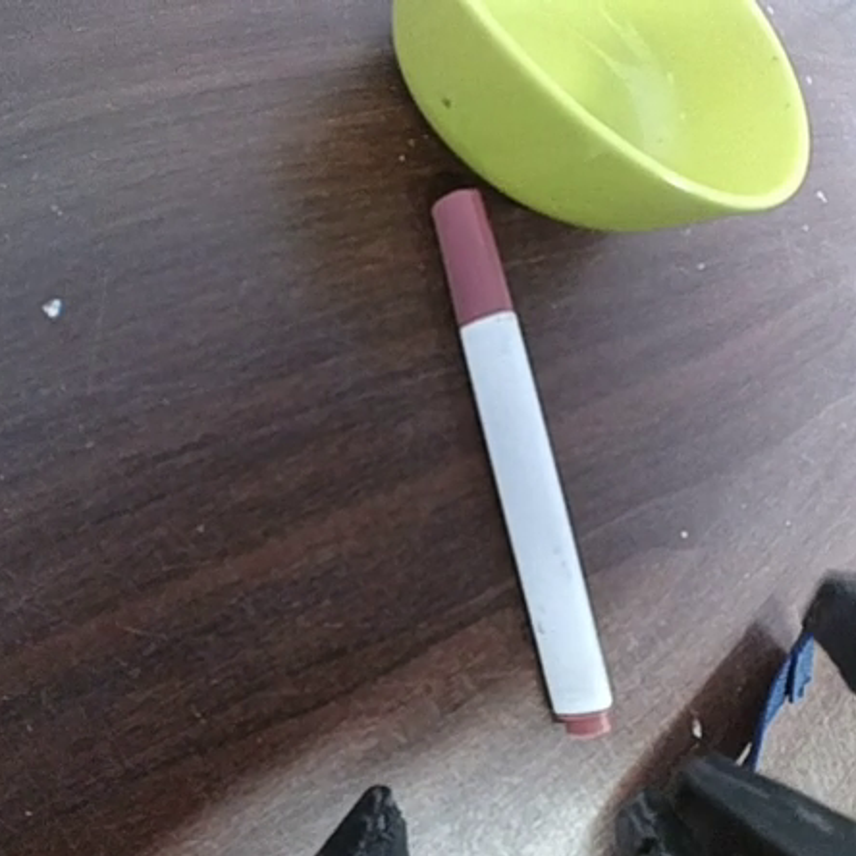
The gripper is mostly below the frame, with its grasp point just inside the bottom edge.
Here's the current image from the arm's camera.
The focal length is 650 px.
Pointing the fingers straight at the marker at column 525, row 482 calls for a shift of 2 mm right and 30 mm up.
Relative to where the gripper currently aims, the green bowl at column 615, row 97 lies 30 mm right and 121 mm up.
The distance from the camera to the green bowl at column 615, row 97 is 165 mm.
